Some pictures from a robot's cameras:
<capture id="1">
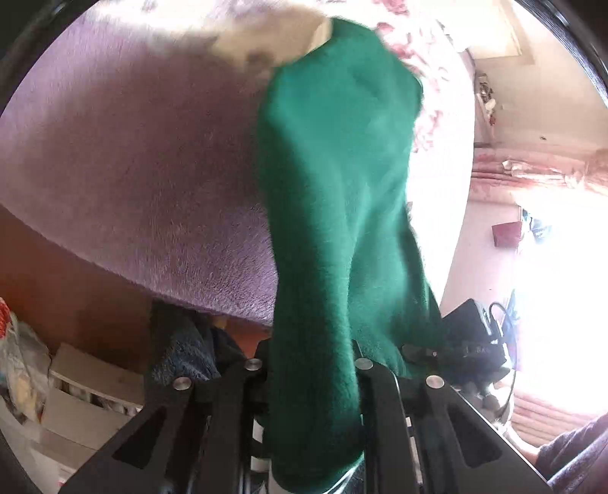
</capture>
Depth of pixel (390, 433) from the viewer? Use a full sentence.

By my estimate, pixel (390, 433) is 0.045 metres from the camera.

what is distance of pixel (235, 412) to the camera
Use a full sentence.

The range from the camera to pixel (235, 412) is 0.055 metres.

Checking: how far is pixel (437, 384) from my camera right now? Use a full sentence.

The camera is separated from pixel (437, 384) by 0.062 metres.

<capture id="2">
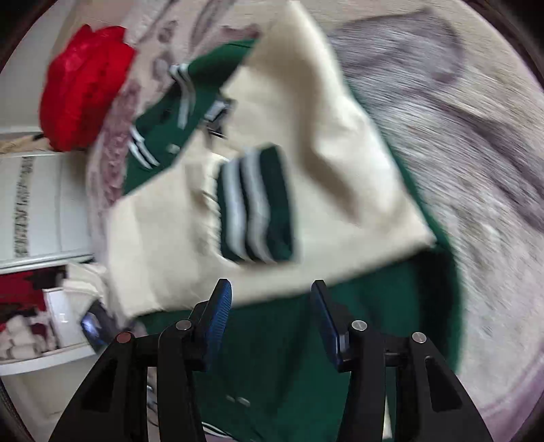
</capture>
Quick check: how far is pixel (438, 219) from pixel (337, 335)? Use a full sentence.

Measured in 3D, the distance from pixel (438, 219) to pixel (337, 335) is 0.153 metres.

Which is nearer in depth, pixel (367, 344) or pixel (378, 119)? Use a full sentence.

Between pixel (367, 344) and pixel (378, 119), the one that comes first in depth is pixel (367, 344).

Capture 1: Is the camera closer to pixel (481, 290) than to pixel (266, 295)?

Nope

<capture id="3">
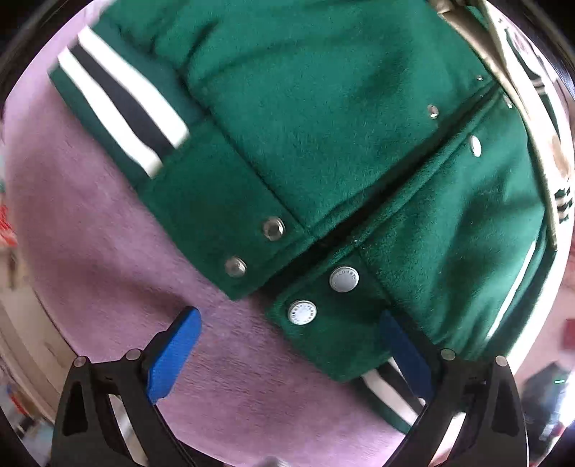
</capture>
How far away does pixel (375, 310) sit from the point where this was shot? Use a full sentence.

The camera is separated from pixel (375, 310) by 0.097 metres.

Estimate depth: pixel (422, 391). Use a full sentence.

In this image, the depth of pixel (422, 391) is roughly 0.055 metres.

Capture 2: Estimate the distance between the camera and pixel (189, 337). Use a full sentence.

Seen from the camera, pixel (189, 337) lies at a depth of 0.069 metres.

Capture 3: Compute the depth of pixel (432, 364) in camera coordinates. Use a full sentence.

Pixel (432, 364) lies at roughly 0.057 metres from the camera.

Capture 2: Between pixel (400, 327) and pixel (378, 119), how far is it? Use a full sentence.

The direct distance between pixel (378, 119) and pixel (400, 327) works out to 0.202 metres.

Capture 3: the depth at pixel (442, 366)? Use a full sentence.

From the lens, pixel (442, 366) is about 0.055 metres away.

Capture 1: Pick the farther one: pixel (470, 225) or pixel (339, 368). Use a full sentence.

From the camera's viewpoint, the farther of pixel (470, 225) and pixel (339, 368) is pixel (470, 225).

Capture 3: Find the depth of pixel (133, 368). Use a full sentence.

The depth of pixel (133, 368) is 0.054 metres.

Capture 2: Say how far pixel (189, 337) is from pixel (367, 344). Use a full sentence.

Measured in 3D, the distance from pixel (189, 337) to pixel (367, 344) is 0.067 metres.

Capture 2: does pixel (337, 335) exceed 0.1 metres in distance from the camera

Nope

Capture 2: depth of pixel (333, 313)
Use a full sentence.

The camera's distance to pixel (333, 313) comes out to 0.083 metres.

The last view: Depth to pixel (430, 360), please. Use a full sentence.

In camera coordinates, pixel (430, 360) has a depth of 0.060 metres.

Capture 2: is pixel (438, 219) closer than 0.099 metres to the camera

Nope

